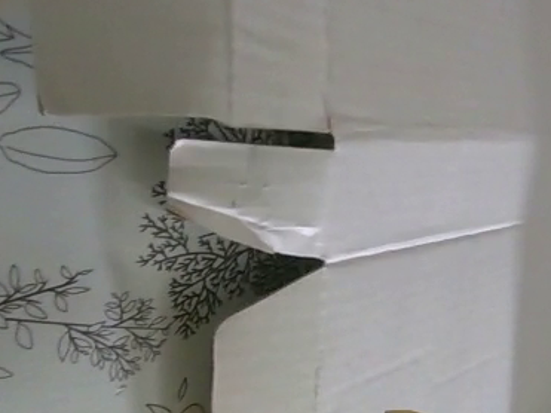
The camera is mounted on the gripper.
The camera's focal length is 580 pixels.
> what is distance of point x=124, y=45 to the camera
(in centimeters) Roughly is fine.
Roughly 11 centimeters
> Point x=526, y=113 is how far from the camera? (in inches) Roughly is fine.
Roughly 9 inches
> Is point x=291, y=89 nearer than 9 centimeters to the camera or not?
Nope
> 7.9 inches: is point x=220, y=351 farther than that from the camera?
Nope
